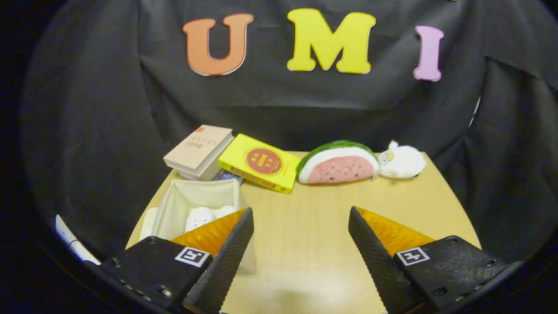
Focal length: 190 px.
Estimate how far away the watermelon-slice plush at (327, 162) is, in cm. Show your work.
Real span: about 27.3 cm
Edges: (297, 165), (376, 158)
Apparent span = sqrt((376 - 297)^2 + (165 - 158)^2) = 79 px
Depth = focal length * real span / apparent span = 190 * 27.3 / 79 = 65.7 cm
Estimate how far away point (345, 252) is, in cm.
38.1
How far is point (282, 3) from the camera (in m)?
0.613
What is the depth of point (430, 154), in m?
0.972
